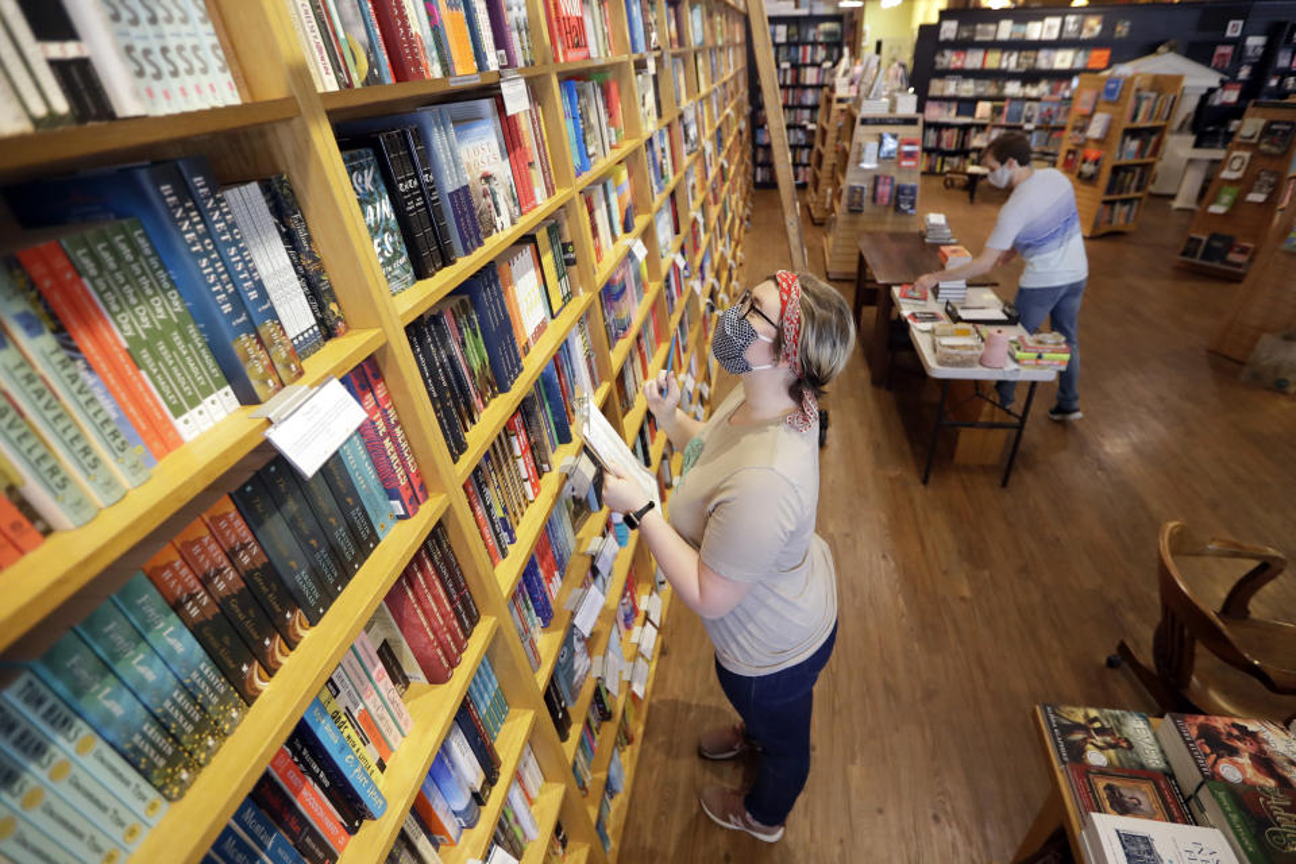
Estimate the distance between the camera and the open book in hand. Answer in m. 1.31m
So how far away from us is the woman's face mask in this picture, in m? 1.22m
How much distance lies between the woman's face mask at (737, 336) and the red bandana headband at (794, 346), point to point, in m? 0.10m
Check whether the distance from the camera to the book display stand at (872, 184) exceeds 2m. (Y/N) Y
which one closer to camera, pixel (420, 498) or the red bandana headband? pixel (420, 498)
Distance of the book display stand at (872, 184) relative to the book cover with illustration at (1103, 737), in m? 3.73m
Tell me how far into the scene the book cover with illustration at (1103, 737) sits, measured from the camera. Answer in m. 1.22m
Which one is deeper in the image, pixel (232, 590) or pixel (76, 402)? pixel (232, 590)
